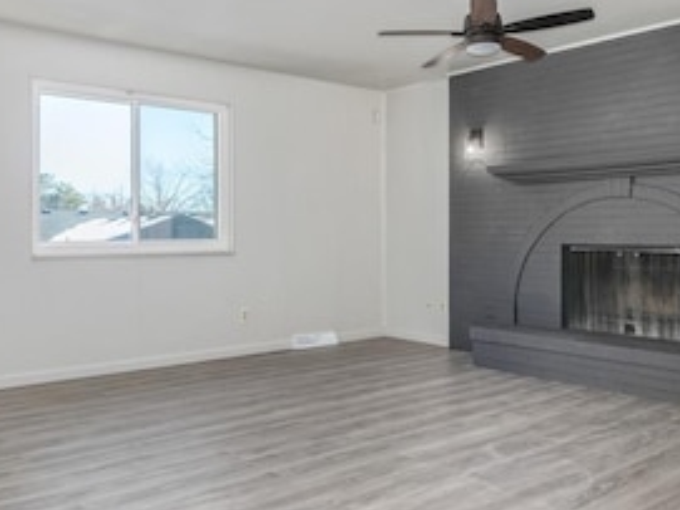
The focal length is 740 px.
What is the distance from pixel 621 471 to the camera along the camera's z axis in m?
3.40

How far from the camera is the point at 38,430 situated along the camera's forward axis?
4254 millimetres

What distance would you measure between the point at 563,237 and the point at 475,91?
1.63 meters

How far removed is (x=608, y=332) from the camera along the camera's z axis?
5773 mm

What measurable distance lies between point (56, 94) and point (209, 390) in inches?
99.8

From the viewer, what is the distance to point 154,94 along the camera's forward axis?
20.2 ft

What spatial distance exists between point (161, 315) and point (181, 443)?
2.38 meters

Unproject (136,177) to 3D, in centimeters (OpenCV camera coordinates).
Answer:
(-165, -64, 610)

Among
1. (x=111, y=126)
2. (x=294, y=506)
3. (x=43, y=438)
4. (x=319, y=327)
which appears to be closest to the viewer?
(x=294, y=506)

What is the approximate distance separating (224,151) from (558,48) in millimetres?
2992

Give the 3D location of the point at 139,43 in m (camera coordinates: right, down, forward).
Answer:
(-1.59, -1.69, 5.93)

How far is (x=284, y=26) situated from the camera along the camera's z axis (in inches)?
212

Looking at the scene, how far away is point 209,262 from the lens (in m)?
6.50

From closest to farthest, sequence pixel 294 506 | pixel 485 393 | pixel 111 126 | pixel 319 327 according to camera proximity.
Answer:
pixel 294 506 → pixel 485 393 → pixel 111 126 → pixel 319 327

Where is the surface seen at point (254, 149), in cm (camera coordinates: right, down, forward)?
(-77, -97, 679)

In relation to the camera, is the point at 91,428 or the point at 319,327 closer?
the point at 91,428

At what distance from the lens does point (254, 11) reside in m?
5.03

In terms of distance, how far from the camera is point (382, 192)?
7.78 metres

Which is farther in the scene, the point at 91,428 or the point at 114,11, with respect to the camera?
the point at 114,11

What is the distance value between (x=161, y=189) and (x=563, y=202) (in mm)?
3345

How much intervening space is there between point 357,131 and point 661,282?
3.39 meters

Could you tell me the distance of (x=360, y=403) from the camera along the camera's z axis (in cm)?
481

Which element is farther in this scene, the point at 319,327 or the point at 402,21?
the point at 319,327
